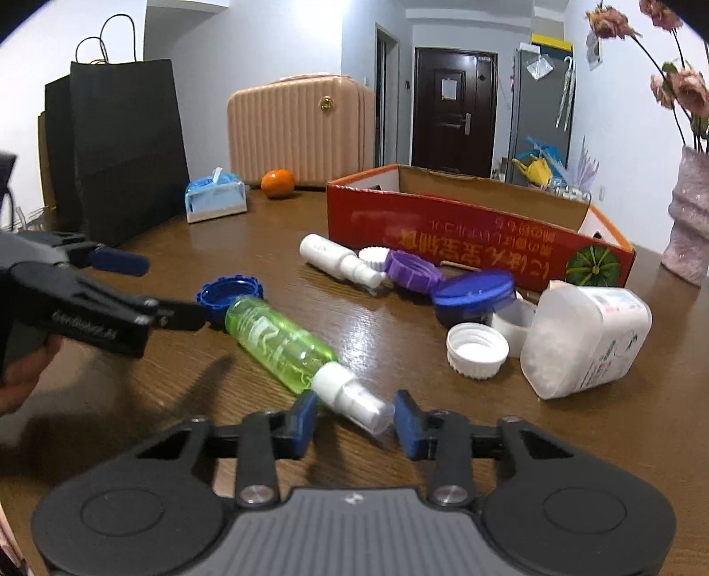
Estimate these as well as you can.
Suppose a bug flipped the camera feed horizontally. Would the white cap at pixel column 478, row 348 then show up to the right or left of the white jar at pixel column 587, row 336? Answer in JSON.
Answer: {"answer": "right"}
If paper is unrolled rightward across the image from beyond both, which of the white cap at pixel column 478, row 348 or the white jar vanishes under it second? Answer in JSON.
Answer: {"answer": "the white jar"}
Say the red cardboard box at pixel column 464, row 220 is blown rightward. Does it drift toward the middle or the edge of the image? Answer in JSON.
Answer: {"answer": "the edge"}
